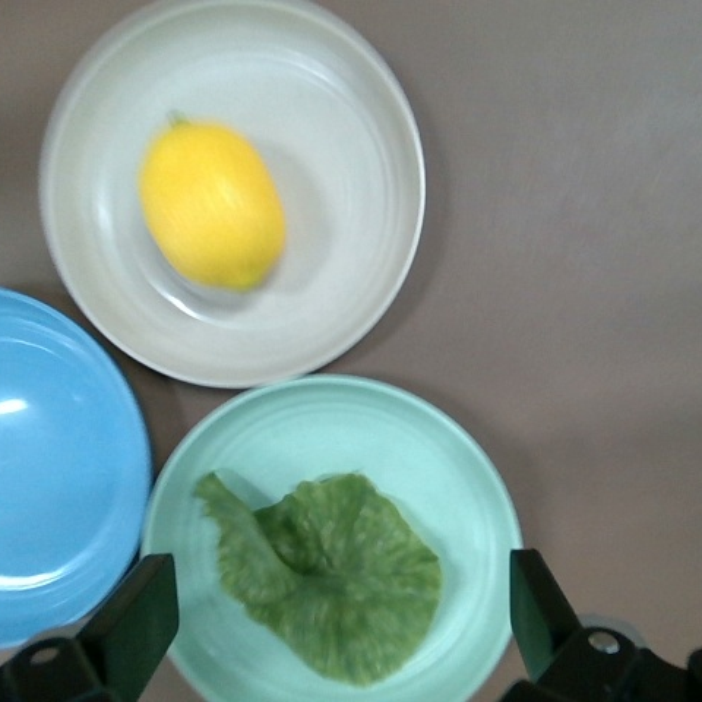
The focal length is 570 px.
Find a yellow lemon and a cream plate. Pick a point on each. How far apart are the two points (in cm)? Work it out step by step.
Yellow lemon: at (211, 205), depth ≈ 24.4 cm
Cream plate: at (272, 69), depth ≈ 28.7 cm
Difference across the image ≈ 8.3 cm
Depth difference = 28.7 − 24.4 = 4.3 cm
Distance = √(difference across the image² + depth difference²) = √(8.3² + 4.3²) = 9.3 cm
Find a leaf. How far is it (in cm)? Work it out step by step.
Position in the image: (328, 566)
Edges: (254, 620), (379, 494)
Size in pixels = √((379 − 254)² + (620 − 494)²) = 177 px
True size ≈ 8.8 cm
Distance = focal length × true size ÷ size in pixels = 570 × 8.8 ÷ 177 = 28.3 cm
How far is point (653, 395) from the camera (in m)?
0.29
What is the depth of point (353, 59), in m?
0.28
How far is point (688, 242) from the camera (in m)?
0.29
